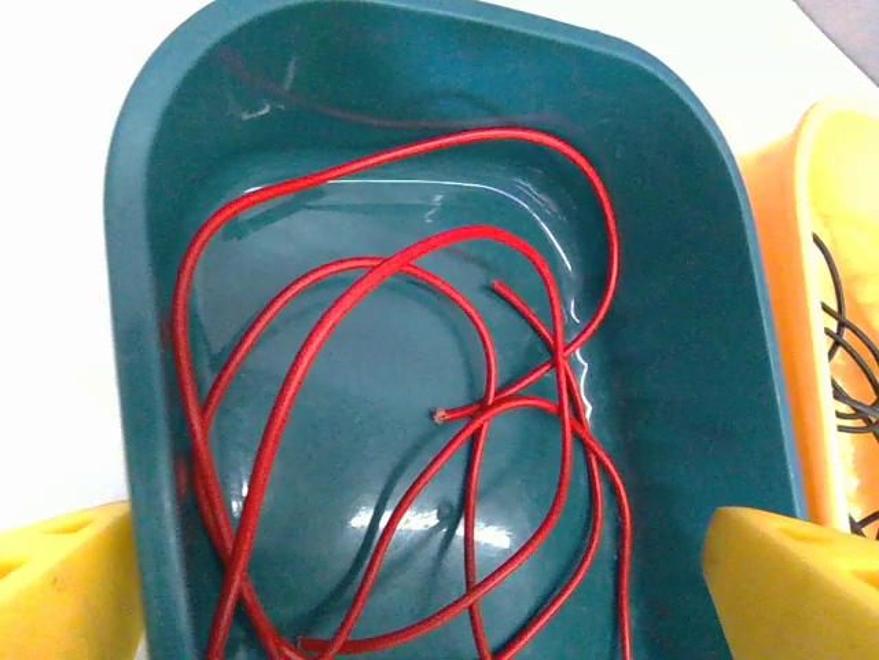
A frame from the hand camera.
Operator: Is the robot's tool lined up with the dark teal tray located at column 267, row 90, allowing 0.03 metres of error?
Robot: no
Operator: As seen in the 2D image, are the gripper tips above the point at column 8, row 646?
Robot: yes
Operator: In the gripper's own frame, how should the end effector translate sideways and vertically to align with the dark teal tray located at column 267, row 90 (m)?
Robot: 0.04 metres left, then 0.07 metres up
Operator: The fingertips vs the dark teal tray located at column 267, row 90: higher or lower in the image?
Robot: lower
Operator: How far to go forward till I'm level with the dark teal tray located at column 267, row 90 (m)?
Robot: 0.06 metres
